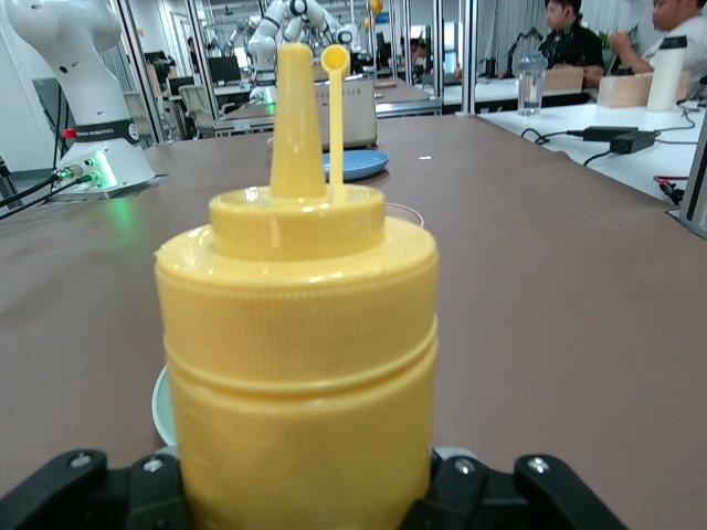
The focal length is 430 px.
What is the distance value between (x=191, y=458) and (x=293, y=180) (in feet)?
0.209

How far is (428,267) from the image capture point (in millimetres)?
89

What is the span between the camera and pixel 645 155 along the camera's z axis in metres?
0.855

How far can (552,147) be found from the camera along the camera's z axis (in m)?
0.991

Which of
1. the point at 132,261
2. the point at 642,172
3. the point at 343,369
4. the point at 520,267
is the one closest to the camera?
the point at 343,369

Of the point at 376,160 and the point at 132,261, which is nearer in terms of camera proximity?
the point at 132,261

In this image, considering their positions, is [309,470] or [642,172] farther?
[642,172]

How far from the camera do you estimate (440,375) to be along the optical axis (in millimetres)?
326

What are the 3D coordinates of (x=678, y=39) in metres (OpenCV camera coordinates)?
(0.953, -0.673, 1.254)

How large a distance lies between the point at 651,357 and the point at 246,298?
1.157 feet

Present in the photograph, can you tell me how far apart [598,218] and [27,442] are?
656 mm

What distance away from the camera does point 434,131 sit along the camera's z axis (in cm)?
129.5

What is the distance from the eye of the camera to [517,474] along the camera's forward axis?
10.2 cm

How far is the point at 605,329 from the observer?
35.8 cm

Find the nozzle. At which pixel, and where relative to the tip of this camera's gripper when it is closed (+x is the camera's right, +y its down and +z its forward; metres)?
(296, 122), offset (-0.002, -0.091, -0.072)

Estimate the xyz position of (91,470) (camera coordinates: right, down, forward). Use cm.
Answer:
(-5.9, 4.6, 9.5)

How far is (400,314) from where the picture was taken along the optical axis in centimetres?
8.5

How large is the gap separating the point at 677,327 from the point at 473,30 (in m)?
1.454
